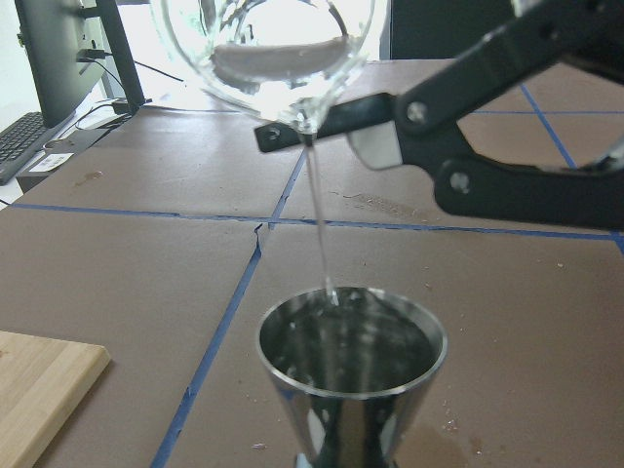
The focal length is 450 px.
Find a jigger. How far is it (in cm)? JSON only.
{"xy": [352, 366], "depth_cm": 15.4}
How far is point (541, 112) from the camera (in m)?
0.83
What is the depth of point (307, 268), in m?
0.50
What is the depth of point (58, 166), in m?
0.85
